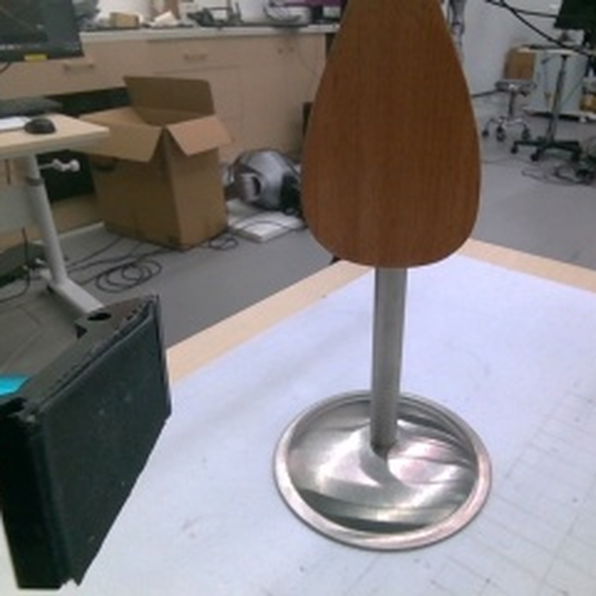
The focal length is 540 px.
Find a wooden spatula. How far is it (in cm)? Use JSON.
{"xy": [391, 165], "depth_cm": 22.4}
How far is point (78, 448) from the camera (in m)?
0.07
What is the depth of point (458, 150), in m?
0.22
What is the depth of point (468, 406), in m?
0.43
